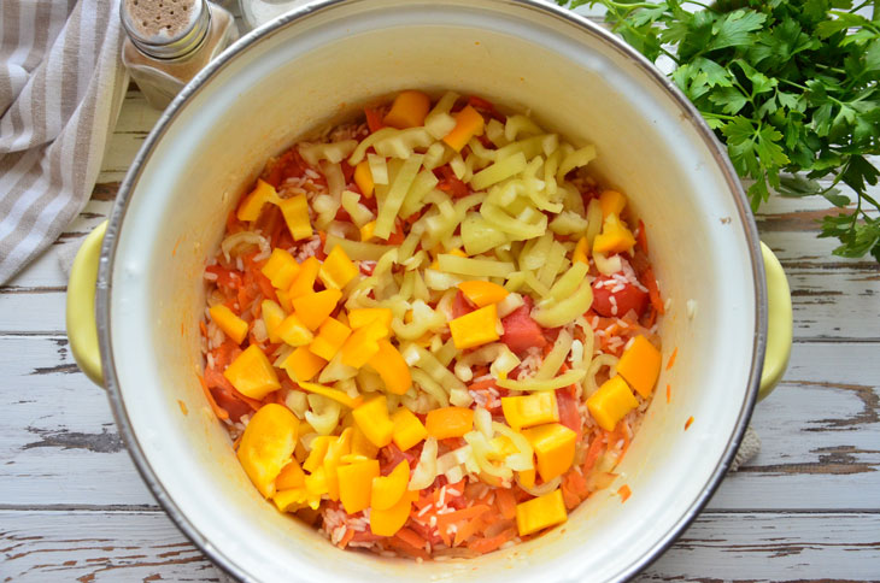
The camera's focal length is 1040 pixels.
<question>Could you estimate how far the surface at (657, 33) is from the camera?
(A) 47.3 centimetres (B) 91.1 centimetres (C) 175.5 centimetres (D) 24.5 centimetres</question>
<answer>A</answer>
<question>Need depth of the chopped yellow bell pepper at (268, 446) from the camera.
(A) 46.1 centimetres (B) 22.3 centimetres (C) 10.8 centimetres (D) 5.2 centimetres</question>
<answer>A</answer>
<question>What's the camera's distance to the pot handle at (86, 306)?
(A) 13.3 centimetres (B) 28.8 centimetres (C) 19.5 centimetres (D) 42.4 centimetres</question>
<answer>D</answer>
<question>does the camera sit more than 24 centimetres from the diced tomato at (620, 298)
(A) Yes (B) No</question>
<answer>A</answer>
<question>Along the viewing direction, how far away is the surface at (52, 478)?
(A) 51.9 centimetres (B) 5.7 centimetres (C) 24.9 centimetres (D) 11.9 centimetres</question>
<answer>A</answer>
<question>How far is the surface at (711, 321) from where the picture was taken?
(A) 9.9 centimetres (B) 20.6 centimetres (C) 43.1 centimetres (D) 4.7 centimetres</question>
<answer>C</answer>
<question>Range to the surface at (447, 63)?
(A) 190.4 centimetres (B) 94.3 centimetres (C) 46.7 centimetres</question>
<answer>C</answer>
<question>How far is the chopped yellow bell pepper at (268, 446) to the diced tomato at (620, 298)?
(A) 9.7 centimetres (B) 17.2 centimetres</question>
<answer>B</answer>
